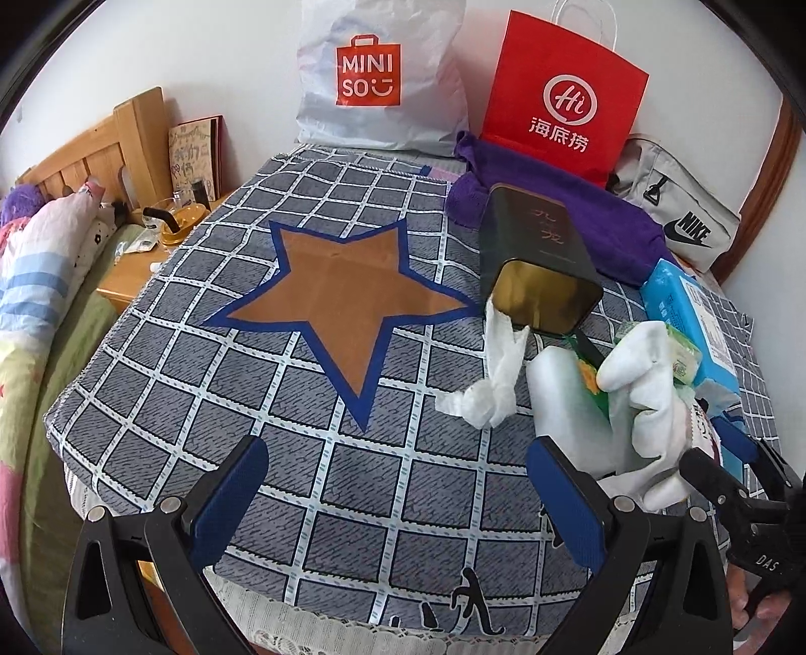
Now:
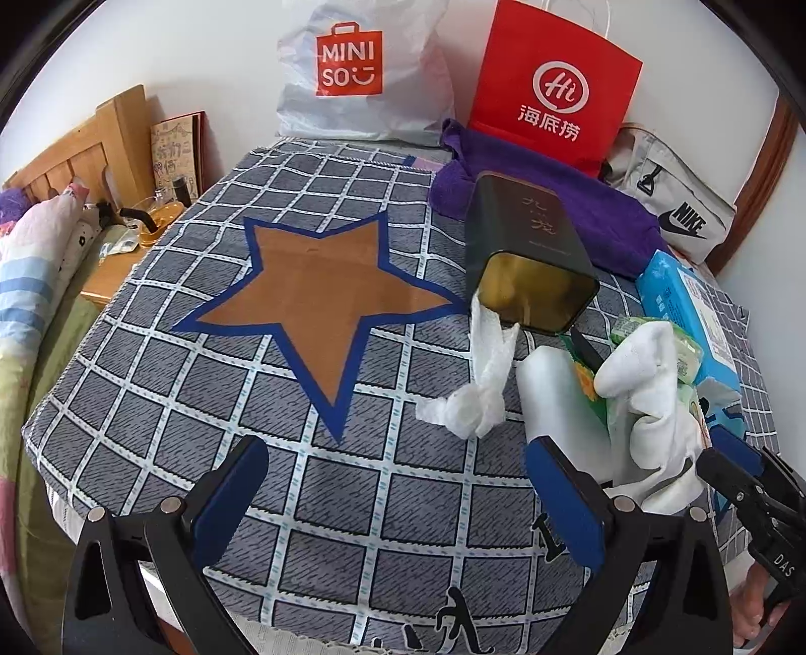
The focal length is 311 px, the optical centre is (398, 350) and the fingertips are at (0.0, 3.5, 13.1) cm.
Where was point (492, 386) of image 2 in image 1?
[505, 382]
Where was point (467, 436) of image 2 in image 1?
[481, 426]
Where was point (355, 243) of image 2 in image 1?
[377, 248]
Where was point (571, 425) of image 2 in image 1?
[576, 419]
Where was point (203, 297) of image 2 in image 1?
[233, 294]
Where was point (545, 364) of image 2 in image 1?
[553, 363]
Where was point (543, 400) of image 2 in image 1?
[551, 396]
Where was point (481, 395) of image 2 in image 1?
[494, 389]
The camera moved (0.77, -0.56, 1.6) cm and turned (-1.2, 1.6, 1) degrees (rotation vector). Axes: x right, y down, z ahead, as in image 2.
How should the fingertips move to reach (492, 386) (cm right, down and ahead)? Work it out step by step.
Same point in image 1: (505, 382)
Lens distortion: small
With the camera's turn undone = (505, 382) rotated by (1.2, -1.6, -1) degrees = (496, 373)
Shift in y = 373 - 386 = -13 px
Pixels from centre = 373 - 350 = 23 px
Depth = (focal length * move down - pixels from centre * move ahead) / shift = (311 * (-0.56) - 23 * 1.6) / (-13) = (-174.16 - 36.8) / (-13) = -210.96 / (-13) = 16.2 cm
Right of the camera ≈ 5.1 cm
Down from the camera ≈ 2.0 cm
From the fingertips = (right, down, depth) - fingertips = (5.1, 2.0, 16.2) - (0.0, 3.5, 13.1) = (5.1, -1.5, 3.1) cm
Between the fingers? no
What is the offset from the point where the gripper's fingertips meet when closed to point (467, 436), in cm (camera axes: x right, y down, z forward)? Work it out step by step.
Same point in image 1: (481, 426)
Lens distortion: small
With the camera's turn undone = (481, 426) rotated by (1.2, -1.6, -1) degrees = (473, 417)
Shift in y = 417 - 436 = -19 px
Pixels from centre = 417 - 350 = 67 px
Depth = (focal length * move down - pixels from centre * move ahead) / shift = (311 * (-0.56) - 67 * 1.6) / (-19) = (-174.16 - 107.2) / (-19) = -281.36 / (-19) = 14.8 cm
Right of the camera ≈ 3.4 cm
Down from the camera ≈ 4.3 cm
From the fingertips = (right, down, depth) - fingertips = (3.4, 4.3, 14.8) - (0.0, 3.5, 13.1) = (3.4, 0.8, 1.7) cm
Between the fingers? maybe
